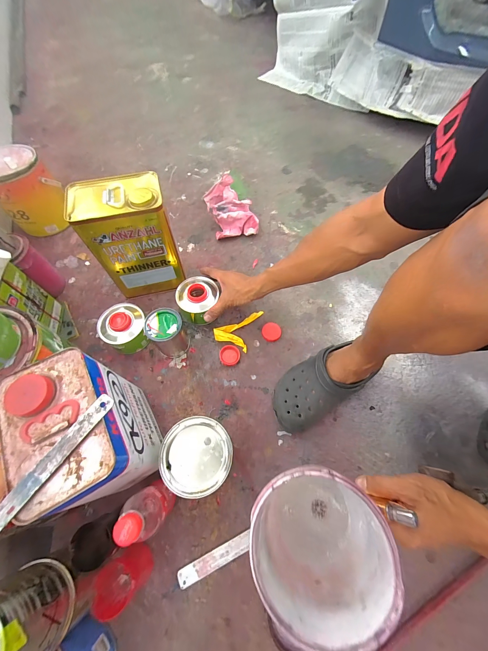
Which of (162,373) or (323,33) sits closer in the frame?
(162,373)

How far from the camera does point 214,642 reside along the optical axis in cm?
37.7

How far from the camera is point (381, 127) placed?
3.447ft

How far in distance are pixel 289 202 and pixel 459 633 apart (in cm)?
99.2

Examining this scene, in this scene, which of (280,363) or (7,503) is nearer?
(7,503)

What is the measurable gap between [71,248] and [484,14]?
1.441 m

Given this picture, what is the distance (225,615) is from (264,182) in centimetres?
106.0

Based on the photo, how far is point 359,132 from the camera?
1007 mm

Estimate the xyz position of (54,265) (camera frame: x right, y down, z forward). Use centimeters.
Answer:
(-53.1, -16.8, 70.4)

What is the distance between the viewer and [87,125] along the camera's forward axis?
1.052m

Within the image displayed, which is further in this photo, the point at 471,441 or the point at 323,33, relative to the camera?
the point at 323,33

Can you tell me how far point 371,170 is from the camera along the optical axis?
0.902 meters

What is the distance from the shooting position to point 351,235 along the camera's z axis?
0.346 m

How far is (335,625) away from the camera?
16.9cm

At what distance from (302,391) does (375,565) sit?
316 millimetres

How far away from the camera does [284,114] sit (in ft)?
3.423

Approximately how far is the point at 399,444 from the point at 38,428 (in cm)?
60.1

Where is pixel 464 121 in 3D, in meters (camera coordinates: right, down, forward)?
(0.168, -0.156, 0.191)

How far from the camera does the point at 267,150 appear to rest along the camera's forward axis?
37.22 inches

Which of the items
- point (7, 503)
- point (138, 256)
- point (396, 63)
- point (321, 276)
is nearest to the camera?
point (7, 503)

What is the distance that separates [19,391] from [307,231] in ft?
2.456

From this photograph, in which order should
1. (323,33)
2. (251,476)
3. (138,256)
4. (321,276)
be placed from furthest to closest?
(323,33) > (138,256) > (251,476) > (321,276)

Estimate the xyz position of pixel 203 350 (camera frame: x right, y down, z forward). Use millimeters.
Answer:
(-96, 58, 586)
